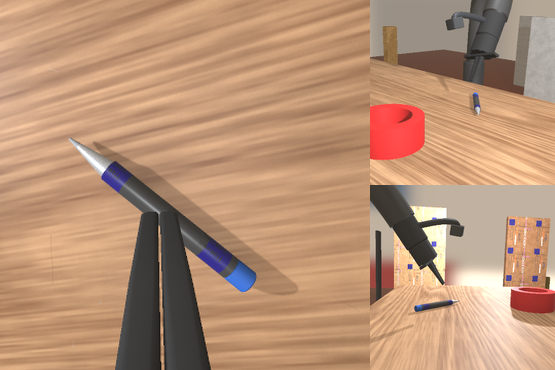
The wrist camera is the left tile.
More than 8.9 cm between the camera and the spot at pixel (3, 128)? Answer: yes
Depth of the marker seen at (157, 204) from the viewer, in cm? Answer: around 16.8 cm
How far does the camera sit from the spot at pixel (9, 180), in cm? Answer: around 19.0 cm
